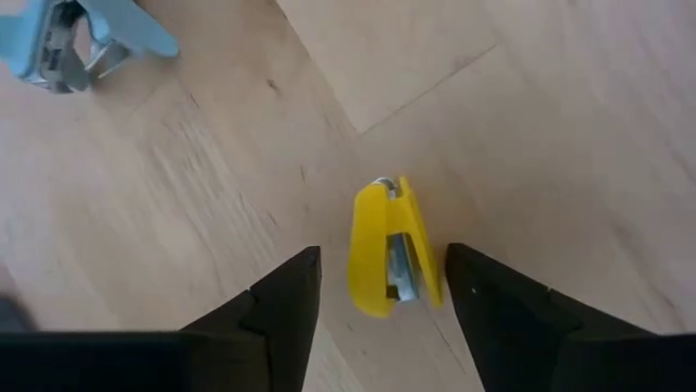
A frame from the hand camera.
Operator: Distance of the small yellow claw-like stapler remover at pixel <392, 250> from the lens? Give it in centimeters. A rough figure will do. Just the number.
Robot: 10
